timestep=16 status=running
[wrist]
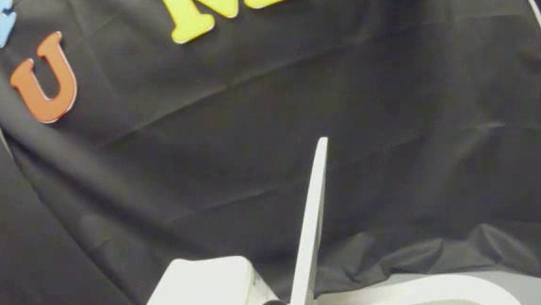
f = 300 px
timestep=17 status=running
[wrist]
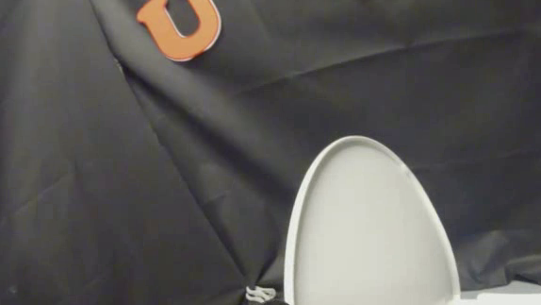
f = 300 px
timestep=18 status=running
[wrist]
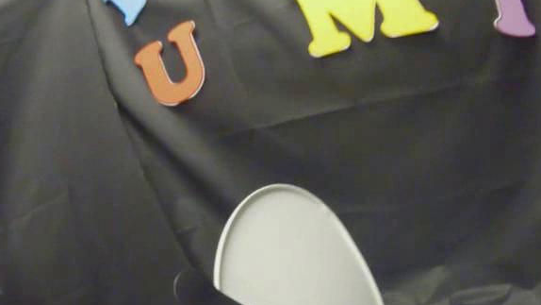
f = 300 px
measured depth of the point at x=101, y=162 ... 105.1 cm
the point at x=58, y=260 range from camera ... 86.3 cm
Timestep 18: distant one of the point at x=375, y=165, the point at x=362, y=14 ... the point at x=375, y=165
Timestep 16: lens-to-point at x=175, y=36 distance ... 77.0 cm
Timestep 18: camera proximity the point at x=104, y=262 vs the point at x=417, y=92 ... the point at x=417, y=92
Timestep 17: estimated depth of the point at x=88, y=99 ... 86.6 cm
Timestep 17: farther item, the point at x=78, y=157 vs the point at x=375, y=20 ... the point at x=78, y=157
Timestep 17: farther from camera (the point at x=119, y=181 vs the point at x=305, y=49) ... the point at x=119, y=181
